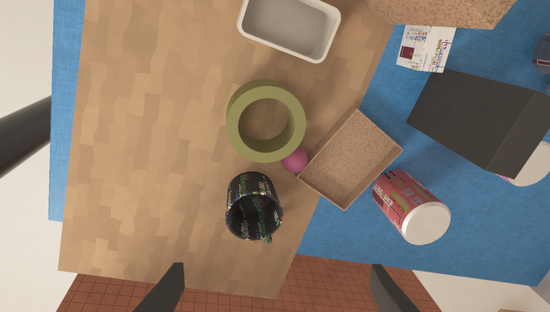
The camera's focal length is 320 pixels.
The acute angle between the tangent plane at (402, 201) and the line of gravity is 0 degrees.
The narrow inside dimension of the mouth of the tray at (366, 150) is 10 cm.
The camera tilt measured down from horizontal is 65 degrees.
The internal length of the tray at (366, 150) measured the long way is 13 cm.
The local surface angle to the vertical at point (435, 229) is 90 degrees.
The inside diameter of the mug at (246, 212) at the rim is 8 cm.
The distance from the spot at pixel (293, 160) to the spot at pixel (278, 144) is 3 cm.
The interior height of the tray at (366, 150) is 2 cm.
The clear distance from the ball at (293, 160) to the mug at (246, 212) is 3 cm.
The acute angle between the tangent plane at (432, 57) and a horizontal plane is 0 degrees.
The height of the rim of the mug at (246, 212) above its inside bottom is 6 cm.
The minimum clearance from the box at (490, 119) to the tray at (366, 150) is 3 cm.
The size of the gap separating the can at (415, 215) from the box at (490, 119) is 7 cm.
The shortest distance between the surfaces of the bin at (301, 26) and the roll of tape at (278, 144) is 4 cm.
